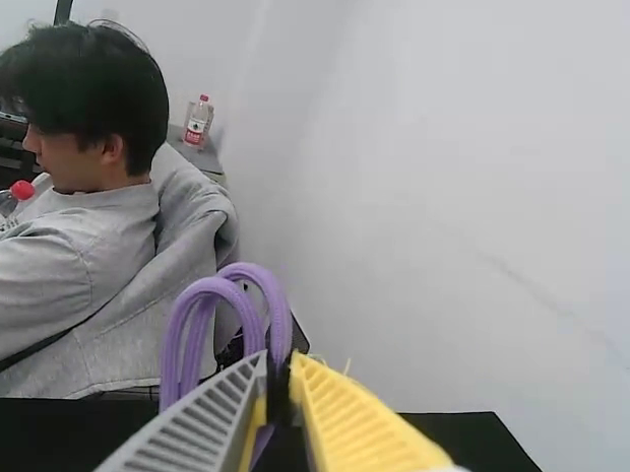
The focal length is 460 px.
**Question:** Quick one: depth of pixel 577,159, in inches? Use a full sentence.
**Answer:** Seen from the camera, pixel 577,159 lies at a depth of 24.1 in.

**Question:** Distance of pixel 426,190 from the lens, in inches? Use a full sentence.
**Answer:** Pixel 426,190 is at a depth of 33.7 in.

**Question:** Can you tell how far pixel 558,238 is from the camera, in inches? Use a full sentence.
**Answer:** Pixel 558,238 appears at a camera distance of 24.6 in.

